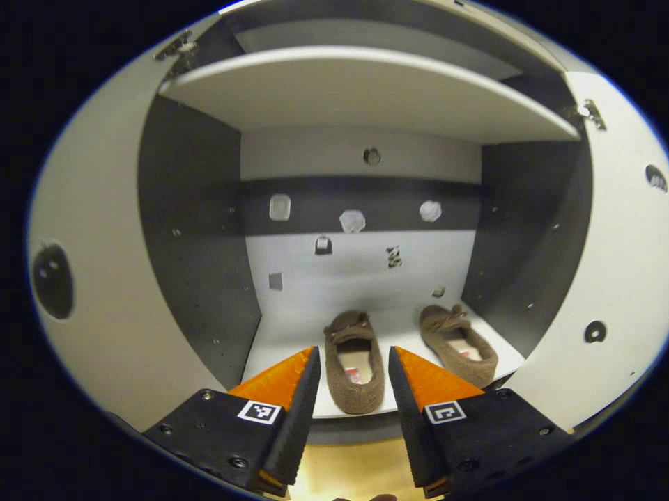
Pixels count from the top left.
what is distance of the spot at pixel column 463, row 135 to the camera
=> About 36.9 cm
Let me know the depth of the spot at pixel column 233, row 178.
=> About 37.6 cm
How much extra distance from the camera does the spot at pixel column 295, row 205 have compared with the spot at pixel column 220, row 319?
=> About 14.0 cm
